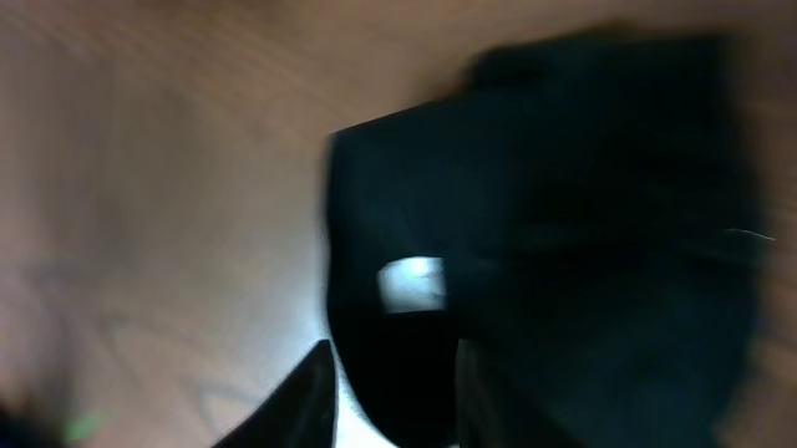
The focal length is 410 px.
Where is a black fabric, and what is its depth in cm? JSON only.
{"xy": [561, 179], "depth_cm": 21.7}
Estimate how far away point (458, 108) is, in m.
0.214
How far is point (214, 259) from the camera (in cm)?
31.6
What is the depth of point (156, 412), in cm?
35.3
